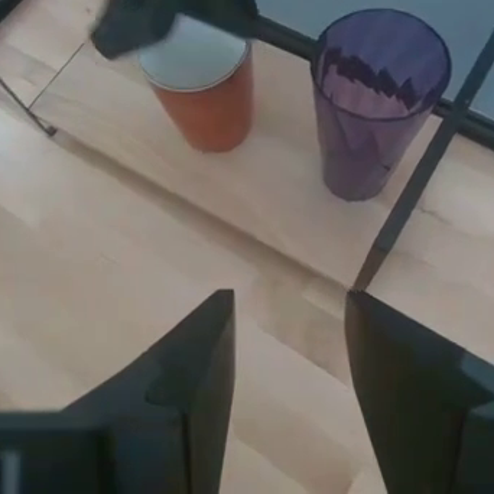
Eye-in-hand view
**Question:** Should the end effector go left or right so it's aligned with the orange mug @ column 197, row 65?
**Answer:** The answer is left.

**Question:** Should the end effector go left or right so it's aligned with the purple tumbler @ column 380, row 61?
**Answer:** The answer is right.

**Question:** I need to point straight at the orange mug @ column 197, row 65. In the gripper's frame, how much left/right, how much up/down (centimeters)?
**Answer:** It's 5.6 cm left and 5.2 cm up.

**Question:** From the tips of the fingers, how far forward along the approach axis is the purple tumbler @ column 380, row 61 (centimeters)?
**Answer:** 26.9 cm forward.

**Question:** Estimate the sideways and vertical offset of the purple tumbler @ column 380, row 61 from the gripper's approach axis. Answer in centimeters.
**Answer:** Shift 8.1 cm right and 5.5 cm up.

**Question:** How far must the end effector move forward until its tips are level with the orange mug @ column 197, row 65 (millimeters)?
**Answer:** Looks like 288 mm.

